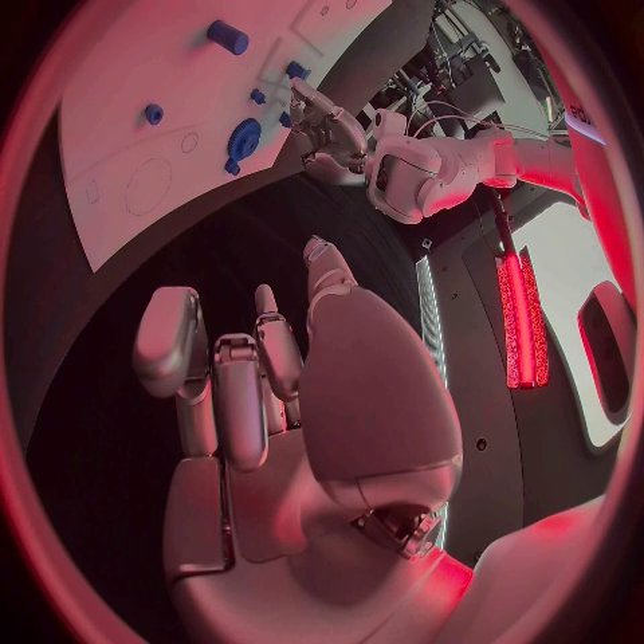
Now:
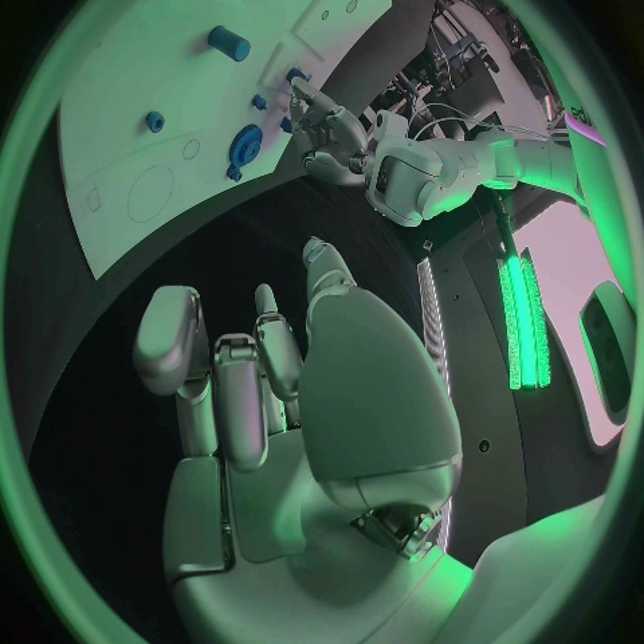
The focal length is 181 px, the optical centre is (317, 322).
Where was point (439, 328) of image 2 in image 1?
[437, 328]
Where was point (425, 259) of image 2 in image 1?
[424, 257]
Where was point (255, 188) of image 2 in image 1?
[254, 183]
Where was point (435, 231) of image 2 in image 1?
[434, 229]
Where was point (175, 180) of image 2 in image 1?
[173, 173]
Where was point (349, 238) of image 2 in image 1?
[348, 235]
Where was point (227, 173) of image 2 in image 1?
[225, 167]
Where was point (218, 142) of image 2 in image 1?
[216, 136]
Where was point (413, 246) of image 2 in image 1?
[413, 244]
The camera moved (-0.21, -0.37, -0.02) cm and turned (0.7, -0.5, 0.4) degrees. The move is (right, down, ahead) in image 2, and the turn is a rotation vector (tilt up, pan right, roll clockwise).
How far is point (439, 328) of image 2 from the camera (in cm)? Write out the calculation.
Same point in image 1: (437, 328)
Lens distortion: too large to triangulate
Estimated depth ≈ 168.1 cm
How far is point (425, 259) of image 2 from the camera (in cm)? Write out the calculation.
Same point in image 1: (424, 257)
Lens distortion: too large to triangulate
Estimated depth ≈ 255.2 cm
